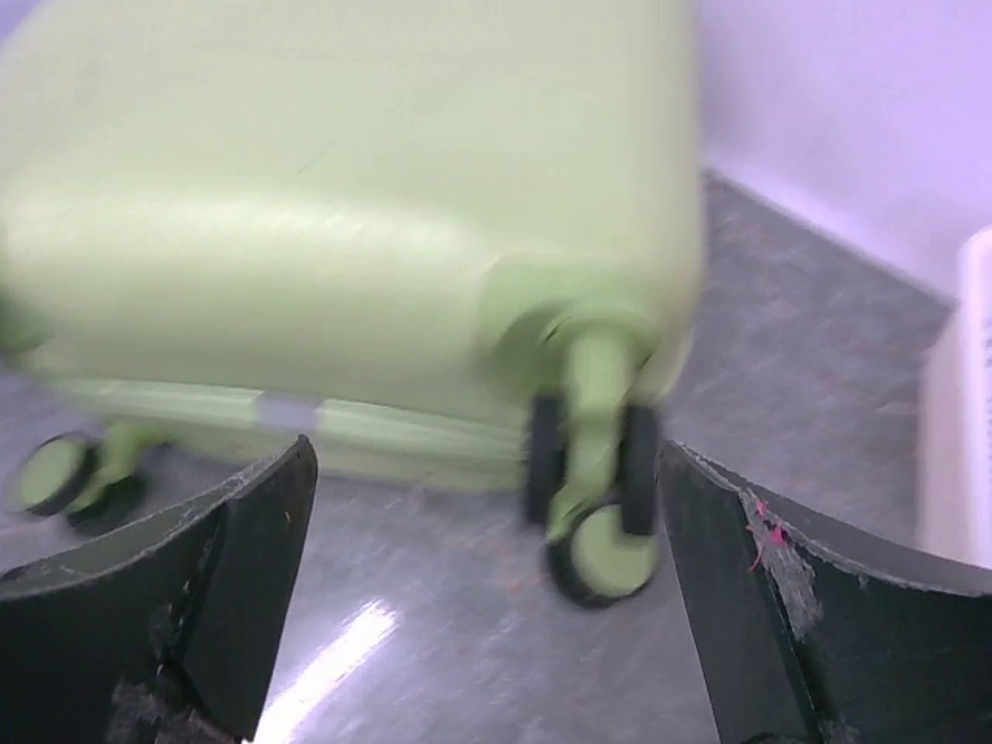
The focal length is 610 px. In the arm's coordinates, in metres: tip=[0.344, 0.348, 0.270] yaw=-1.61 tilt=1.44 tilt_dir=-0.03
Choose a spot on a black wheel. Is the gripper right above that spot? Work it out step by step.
Black wheel: pixel (546, 448)
Where the gripper would land: (491, 637)
Offset right in the picture ~ 0.022 m
Offset up in the picture ~ 0.035 m
Picture right, in the arm's axes = (cos(yaw), sin(yaw)) = (cos(-1.61), sin(-1.61)) = (-0.039, -0.999)
Picture up, in the arm's axes = (-sin(yaw), cos(yaw)) = (0.999, -0.039)
Move = offset right * picture right + offset up * picture up = 0.022 * (-0.039, -0.999) + 0.035 * (0.999, -0.039) = (0.034, -0.023) m
Target = tip + move = (0.344, 0.348) + (0.034, -0.023) = (0.378, 0.325) m
Length of the move = sqrt(0.034**2 + (-0.023)**2) = 0.041 m
Lined up (within 0.02 m)? 0.041 >= 0.02, so no
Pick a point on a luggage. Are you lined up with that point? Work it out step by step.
Luggage: pixel (391, 231)
Where the gripper would land: (491, 637)
Offset right in the picture ~ -0.034 m
Offset up in the picture ~ 0.098 m
Picture right, in the arm's axes = (cos(yaw), sin(yaw)) = (cos(-1.61), sin(-1.61)) = (-0.039, -0.999)
Picture up, in the arm's axes = (-sin(yaw), cos(yaw)) = (0.999, -0.039)
Move = offset right * picture right + offset up * picture up = -0.034 * (-0.039, -0.999) + 0.098 * (0.999, -0.039) = (0.099, 0.030) m
Target = tip + move = (0.344, 0.348) + (0.099, 0.030) = (0.443, 0.378) m
Length of the move = sqrt(0.099**2 + 0.030**2) = 0.103 m
Lined up (within 0.02 m)? 0.103 >= 0.02, so no
